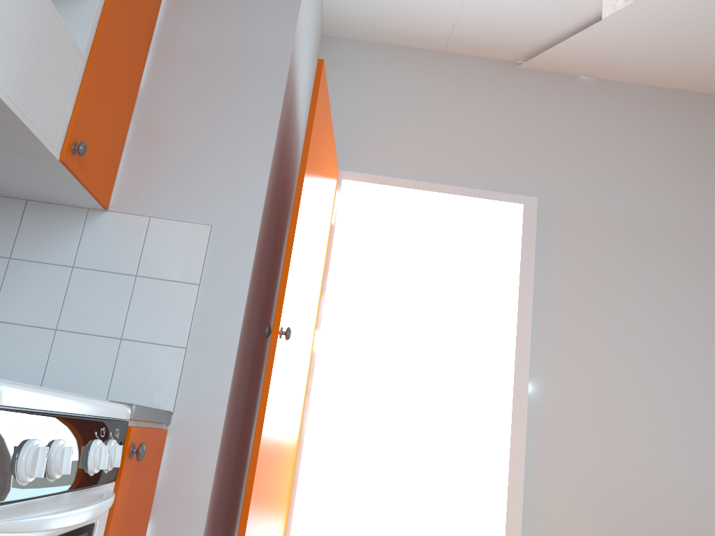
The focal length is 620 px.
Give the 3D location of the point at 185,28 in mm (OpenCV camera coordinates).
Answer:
(-509, -769, 2048)

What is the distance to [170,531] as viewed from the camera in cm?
162

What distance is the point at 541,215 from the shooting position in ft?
9.48

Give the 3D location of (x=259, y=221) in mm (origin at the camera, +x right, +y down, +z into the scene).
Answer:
(-240, -119, 1869)

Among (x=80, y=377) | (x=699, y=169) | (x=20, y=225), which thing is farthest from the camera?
(x=699, y=169)

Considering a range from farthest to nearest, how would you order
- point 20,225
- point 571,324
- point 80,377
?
point 571,324 → point 20,225 → point 80,377

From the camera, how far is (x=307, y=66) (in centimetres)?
260

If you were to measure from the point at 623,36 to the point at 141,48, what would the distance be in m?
2.11

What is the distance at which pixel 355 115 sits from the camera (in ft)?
9.86

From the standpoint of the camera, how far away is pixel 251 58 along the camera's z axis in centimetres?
202

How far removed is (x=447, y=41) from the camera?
3.04 meters

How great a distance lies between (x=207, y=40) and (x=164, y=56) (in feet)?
0.49

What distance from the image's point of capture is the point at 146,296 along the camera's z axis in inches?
70.4

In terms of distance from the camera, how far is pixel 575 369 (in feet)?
8.83

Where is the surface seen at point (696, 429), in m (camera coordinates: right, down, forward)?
(1.52, 0.72, 2.64)

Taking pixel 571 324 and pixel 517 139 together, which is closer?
pixel 571 324

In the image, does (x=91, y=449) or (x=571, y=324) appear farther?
(x=571, y=324)

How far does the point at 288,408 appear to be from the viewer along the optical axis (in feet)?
6.96

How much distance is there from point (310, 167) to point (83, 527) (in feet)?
4.00

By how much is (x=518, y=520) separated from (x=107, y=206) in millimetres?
1962

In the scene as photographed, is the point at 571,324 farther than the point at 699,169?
No

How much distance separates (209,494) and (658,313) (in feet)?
7.02

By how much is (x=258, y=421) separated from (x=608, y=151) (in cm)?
222
